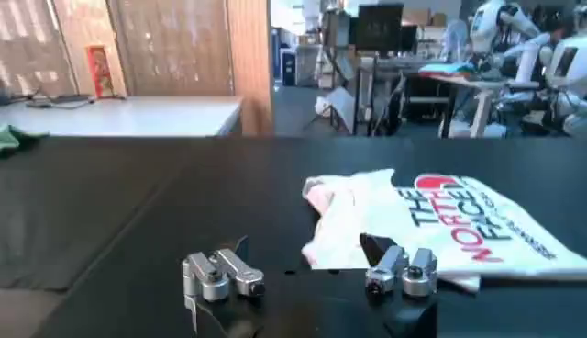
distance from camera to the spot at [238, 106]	3.7 feet.
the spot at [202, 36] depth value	4.6 feet.
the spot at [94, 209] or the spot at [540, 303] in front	The spot at [540, 303].
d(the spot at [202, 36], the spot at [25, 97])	2.6 feet.
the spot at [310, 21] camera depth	19.4 feet.
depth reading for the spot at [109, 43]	4.5 feet.
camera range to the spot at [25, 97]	4.2 feet.
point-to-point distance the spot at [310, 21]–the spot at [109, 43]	17.2 feet.
